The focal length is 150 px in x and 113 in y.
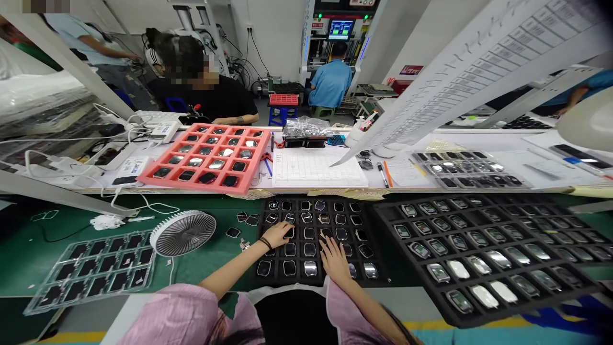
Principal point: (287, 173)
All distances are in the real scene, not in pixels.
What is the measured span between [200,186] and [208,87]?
2.662 feet

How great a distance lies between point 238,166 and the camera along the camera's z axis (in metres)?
0.482

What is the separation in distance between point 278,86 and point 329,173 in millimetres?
2344

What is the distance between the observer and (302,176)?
1.608 ft

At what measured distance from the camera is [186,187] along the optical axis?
0.438 m

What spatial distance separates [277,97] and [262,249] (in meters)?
2.229

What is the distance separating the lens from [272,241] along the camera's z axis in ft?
1.504

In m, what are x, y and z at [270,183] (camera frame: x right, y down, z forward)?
(-0.052, 0.042, 0.472)

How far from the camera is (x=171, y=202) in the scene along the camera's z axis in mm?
708

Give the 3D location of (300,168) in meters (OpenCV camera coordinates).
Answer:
(0.047, -0.023, 0.517)

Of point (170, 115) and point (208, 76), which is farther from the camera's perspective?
point (170, 115)

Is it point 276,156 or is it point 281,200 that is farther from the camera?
point 281,200

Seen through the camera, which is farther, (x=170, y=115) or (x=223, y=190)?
(x=170, y=115)

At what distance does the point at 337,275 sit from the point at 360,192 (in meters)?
0.332

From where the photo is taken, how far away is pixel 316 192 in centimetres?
49.1

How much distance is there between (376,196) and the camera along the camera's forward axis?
53.1 cm

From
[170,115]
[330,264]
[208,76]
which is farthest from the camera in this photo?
[170,115]

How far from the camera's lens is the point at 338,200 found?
673 mm

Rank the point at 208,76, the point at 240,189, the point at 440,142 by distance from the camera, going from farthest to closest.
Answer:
the point at 208,76, the point at 440,142, the point at 240,189

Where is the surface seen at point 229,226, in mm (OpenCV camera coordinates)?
(-235, 285, 621)

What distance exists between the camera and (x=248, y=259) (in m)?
0.374

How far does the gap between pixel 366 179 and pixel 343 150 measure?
0.562 feet

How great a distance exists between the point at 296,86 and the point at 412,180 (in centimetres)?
234.8
